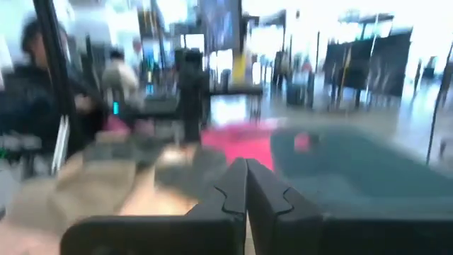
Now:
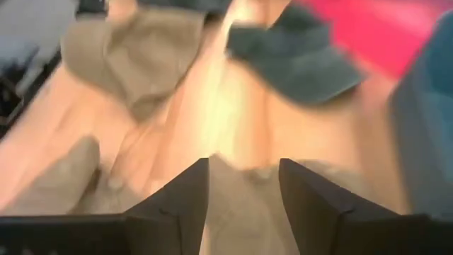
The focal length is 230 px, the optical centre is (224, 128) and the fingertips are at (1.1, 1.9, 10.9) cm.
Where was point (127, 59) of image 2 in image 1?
[70, 197]
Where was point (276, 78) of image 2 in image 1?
[193, 191]
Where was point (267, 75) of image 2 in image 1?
[187, 192]
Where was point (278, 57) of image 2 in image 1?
[193, 178]
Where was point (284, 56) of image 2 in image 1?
[197, 177]
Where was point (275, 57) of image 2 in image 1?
[191, 178]
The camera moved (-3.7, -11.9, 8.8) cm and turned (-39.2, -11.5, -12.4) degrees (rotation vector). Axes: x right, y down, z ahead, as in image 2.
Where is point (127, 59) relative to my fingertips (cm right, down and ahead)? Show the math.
In image 1: (70, 197)
Lens distortion: small
Without the rotation = (70, 197) rotated by (39.2, 11.5, 12.4) degrees = (128, 4)
Disparity in y = 4 − 59 = -55 px
Pixels from centre = 4 − 128 = -124 px
Depth = (focal length × move down − pixels from centre × move ahead) / disparity = (230 × (-11.9) − (-124) × 8.8) / (-55) = (-2737 − (-1091.2)) / (-55) = -1645.8 / (-55) = 29.9 cm
Right of the camera = (x − centre x) × depth / focal length = (127 − 224) × 29.9 / 230 = -12.6 cm
Down from the camera = (y − centre y) × depth / focal length = (59 − 128) × 29.9 / 230 = -9.0 cm
From the fingertips = (right, down, depth) − fingertips = (-12.6, -9.0, 29.9) − (1.1, 1.9, 10.9) = (-13.7, -10.9, 19.0) cm
If I closed now, would that point be between the fingertips? no
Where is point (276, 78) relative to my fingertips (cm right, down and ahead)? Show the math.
In image 1: (193, 191)
Lens distortion: small
Without the rotation = (193, 191) rotated by (39.2, 11.5, 12.4) degrees = (245, 24)
Disparity in y = 24 − 78 = -54 px
Pixels from centre = 24 − 128 = -104 px
Depth = (focal length × move down − pixels from centre × move ahead) / disparity = (230 × (-11.9) − (-104) × 8.8) / (-54) = (-2737 − (-915.2)) / (-54) = -1821.8 / (-54) = 33.7 cm
Right of the camera = (x − centre x) × depth / focal length = (276 − 224) × 33.7 / 230 = 7.6 cm
Down from the camera = (y − centre y) × depth / focal length = (78 − 128) × 33.7 / 230 = -7.3 cm
From the fingertips = (right, down, depth) − fingertips = (7.6, -7.3, 33.7) − (1.1, 1.9, 10.9) = (6.5, -9.2, 22.8) cm
If I closed now, would that point be between the fingertips? no
